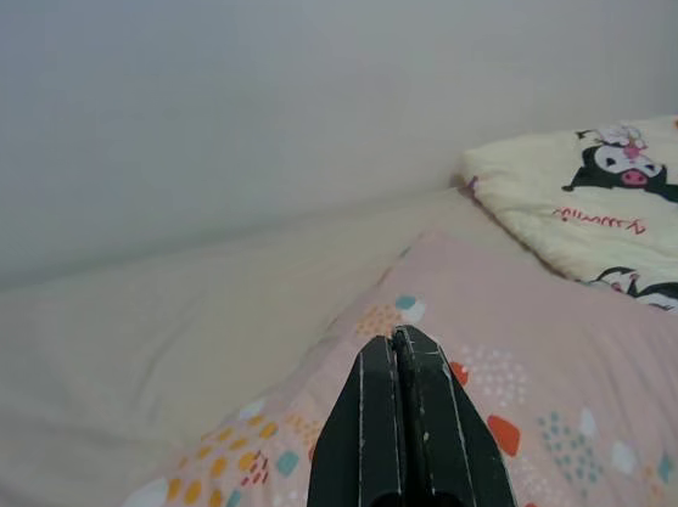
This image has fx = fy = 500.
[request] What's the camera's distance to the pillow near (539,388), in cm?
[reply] It's 44.1 centimetres away.
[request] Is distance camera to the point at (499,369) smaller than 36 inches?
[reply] yes
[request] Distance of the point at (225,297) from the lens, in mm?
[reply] Depth: 774 millimetres.
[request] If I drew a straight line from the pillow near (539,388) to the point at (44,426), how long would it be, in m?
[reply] My estimate is 0.543 metres.
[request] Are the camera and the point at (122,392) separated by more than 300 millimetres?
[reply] yes
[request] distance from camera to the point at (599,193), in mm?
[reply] It's roughly 888 millimetres from the lens.
